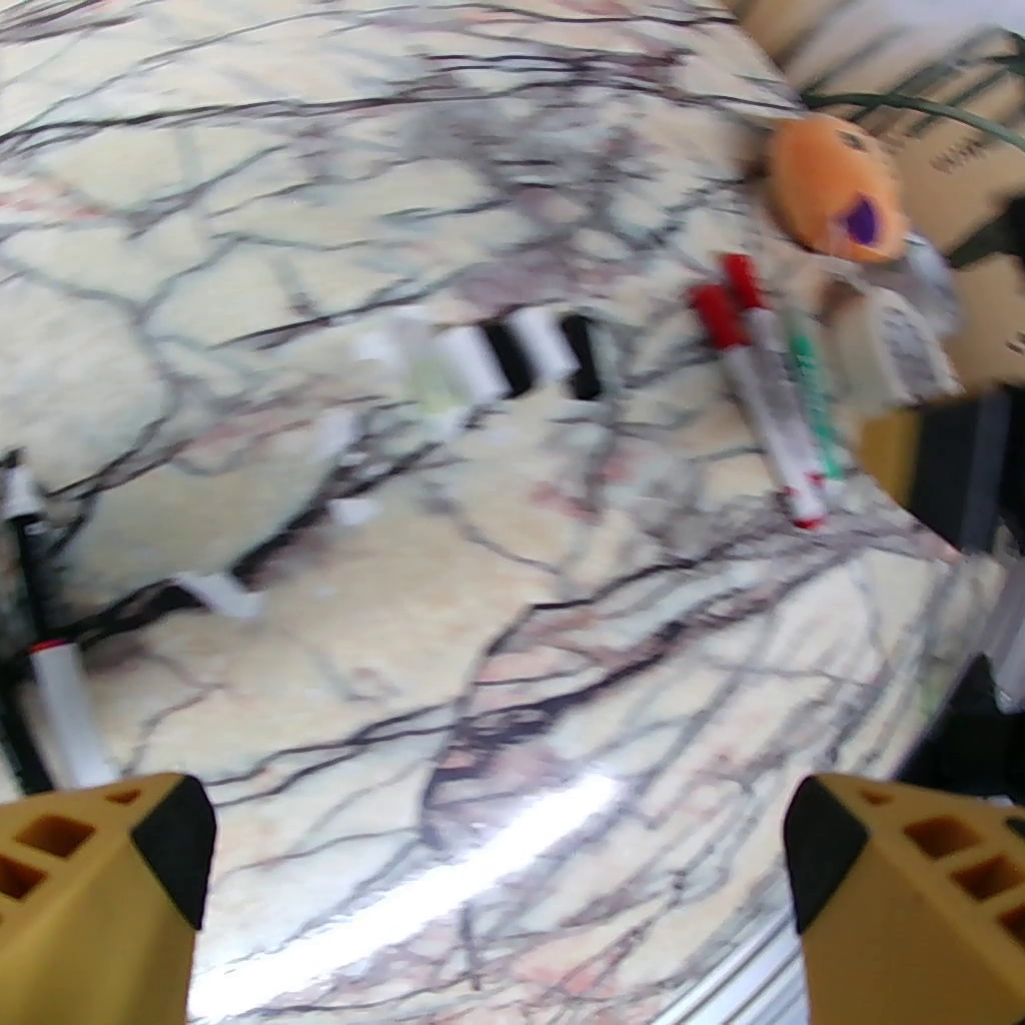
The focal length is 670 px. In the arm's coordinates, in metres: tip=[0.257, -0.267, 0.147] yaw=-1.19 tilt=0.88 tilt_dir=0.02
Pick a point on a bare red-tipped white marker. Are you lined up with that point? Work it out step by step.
Bare red-tipped white marker: pixel (709, 300)
Going straight down, the gripper lands at: (311, 747)
Offset right in the image: about 0.189 m
Offset up in the image: about 0.219 m
Image right, in the arm's axes = (cos(yaw), sin(yaw)) = (cos(-1.19), sin(-1.19)) = (0.372, -0.928)
Image up, in the arm's axes = (-sin(yaw), cos(yaw)) = (0.928, 0.372)
Move = offset right * image right + offset up * image up = 0.189 * (0.372, -0.928) + 0.219 * (0.928, 0.372) = (0.274, -0.094) m
Target = tip + move = (0.257, -0.267) + (0.274, -0.094) = (0.531, -0.361) m
Length of the move = sqrt(0.274^2 + (-0.094)^2) = 0.290 m
Lined up (within 0.02 m)? 0.290 >= 0.02, so no
